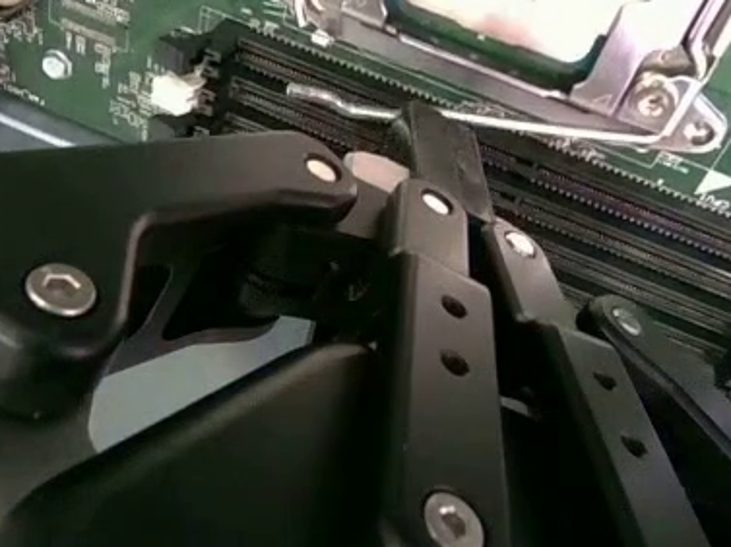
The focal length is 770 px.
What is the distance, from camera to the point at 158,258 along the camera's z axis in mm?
93

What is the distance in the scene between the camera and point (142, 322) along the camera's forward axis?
0.327 ft

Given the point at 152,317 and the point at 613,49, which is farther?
the point at 613,49

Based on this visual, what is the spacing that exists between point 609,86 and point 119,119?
0.408 feet

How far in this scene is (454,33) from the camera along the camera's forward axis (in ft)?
0.49

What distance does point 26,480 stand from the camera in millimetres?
69

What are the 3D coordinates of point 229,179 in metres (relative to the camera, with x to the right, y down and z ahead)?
(-0.018, -0.013, 0.102)

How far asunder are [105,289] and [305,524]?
0.098ft

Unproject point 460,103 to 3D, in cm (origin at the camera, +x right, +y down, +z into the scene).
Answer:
(2.1, -3.7, 16.6)

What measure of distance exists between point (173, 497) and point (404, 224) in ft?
0.18

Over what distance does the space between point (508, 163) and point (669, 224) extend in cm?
3.8

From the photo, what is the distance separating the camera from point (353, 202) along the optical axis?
11.7 centimetres

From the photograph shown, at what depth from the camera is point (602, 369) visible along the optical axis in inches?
3.98

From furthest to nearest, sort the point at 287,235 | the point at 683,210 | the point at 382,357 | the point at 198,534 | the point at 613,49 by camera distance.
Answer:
1. the point at 683,210
2. the point at 613,49
3. the point at 287,235
4. the point at 382,357
5. the point at 198,534

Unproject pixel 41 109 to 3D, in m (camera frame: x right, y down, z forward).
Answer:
(-0.088, -0.045, 0.206)

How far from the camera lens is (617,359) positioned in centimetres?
10.6

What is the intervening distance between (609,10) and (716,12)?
0.02 m

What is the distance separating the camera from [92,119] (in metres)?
0.20

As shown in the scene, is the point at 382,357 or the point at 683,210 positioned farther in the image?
the point at 683,210

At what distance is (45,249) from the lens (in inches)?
3.03

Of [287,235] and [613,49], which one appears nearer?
[287,235]

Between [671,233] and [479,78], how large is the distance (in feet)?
0.18

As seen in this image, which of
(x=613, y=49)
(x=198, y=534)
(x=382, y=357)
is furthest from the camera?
(x=613, y=49)
